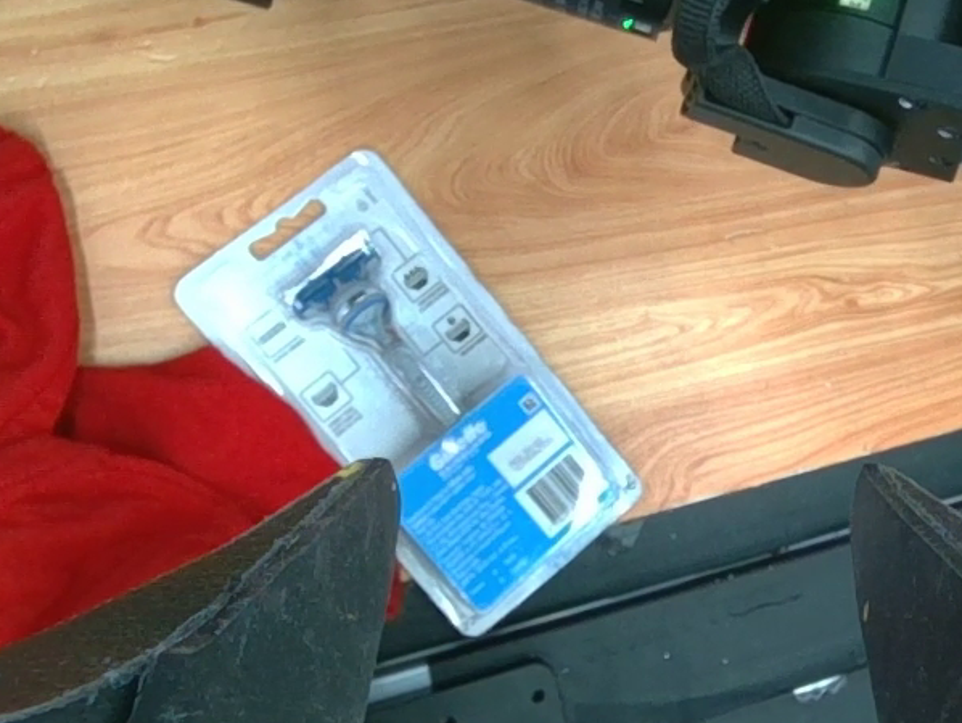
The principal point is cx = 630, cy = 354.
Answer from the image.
1. Give the position of the blister pack in the camera frame (x forward, y right, z up), in centimetres.
[43.8, -12.2, 2.2]
